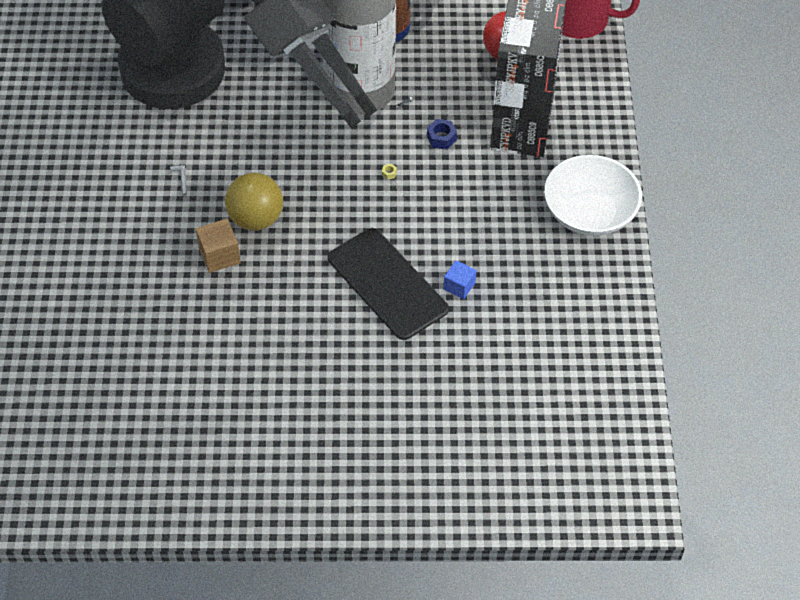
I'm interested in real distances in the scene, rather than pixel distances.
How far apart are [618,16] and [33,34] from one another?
0.741 meters

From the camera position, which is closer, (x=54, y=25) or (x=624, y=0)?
(x=54, y=25)

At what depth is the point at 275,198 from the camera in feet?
6.122

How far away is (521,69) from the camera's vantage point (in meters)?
1.851

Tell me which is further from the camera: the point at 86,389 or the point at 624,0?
the point at 624,0

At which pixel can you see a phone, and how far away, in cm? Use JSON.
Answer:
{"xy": [388, 283], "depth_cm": 185.4}

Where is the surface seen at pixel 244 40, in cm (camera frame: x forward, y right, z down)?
(207.4, -19.7, -32.9)

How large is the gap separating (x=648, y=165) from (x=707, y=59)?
28.0 cm

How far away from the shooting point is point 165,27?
6.226 feet

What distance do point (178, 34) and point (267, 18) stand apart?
8.08 inches

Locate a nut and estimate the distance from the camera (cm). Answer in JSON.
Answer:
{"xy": [441, 140], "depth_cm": 196.3}

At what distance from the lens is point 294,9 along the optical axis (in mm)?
1741

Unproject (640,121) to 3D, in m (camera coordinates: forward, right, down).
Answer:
(2.895, 0.425, -0.315)

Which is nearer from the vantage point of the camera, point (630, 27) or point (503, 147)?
point (503, 147)

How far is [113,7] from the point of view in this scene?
1.915 m

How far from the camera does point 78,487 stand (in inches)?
67.45

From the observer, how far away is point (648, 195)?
2801mm

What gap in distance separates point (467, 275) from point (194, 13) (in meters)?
0.451

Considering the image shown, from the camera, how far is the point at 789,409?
2.564 meters
